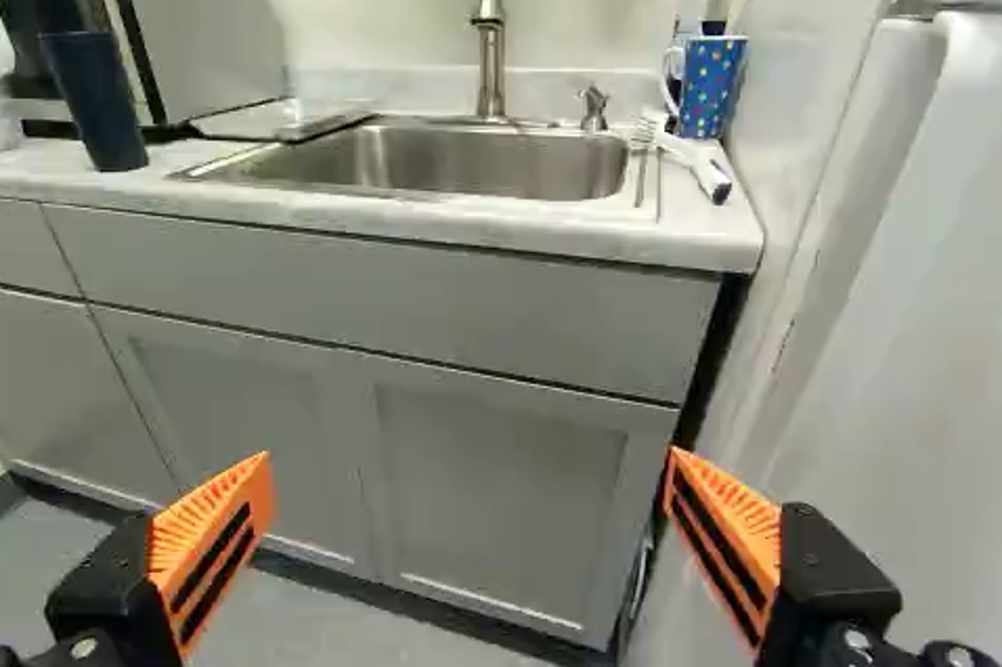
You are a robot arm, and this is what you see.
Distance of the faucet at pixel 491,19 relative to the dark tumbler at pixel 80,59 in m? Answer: approx 0.60 m
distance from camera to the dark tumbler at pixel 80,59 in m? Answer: About 0.60 m from the camera.
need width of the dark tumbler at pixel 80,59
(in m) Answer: 0.08 m
